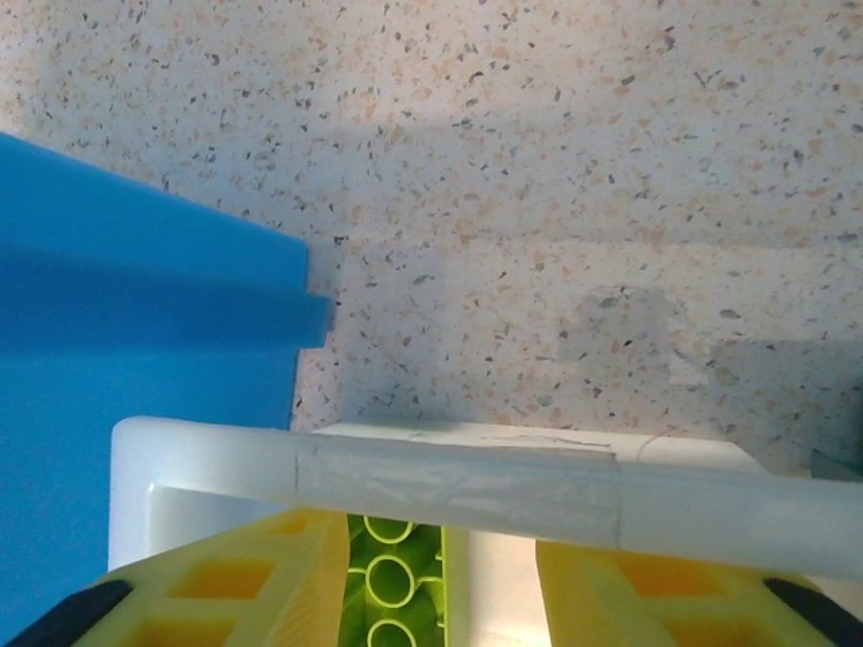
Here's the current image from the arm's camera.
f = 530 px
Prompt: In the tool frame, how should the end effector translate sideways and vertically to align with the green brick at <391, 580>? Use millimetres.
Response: left 12, down 41

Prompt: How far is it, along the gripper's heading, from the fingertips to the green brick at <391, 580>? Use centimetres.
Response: 2.1

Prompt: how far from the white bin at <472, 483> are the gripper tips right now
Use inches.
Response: 1.1

